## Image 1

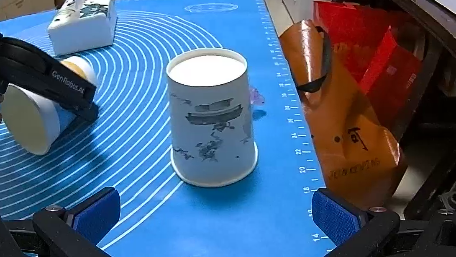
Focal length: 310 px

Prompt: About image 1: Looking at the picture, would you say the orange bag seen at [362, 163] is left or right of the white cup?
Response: right

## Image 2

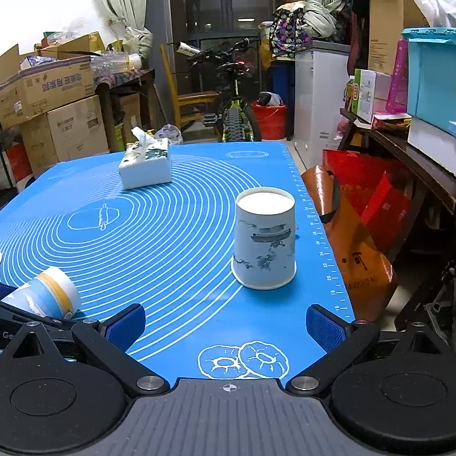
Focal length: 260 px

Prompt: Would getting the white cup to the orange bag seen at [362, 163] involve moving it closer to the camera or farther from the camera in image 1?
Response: farther

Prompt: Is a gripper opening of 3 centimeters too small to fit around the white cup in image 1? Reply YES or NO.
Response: YES

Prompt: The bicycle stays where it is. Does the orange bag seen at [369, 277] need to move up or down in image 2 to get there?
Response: up

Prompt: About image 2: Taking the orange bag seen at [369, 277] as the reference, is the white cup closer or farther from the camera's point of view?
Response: closer

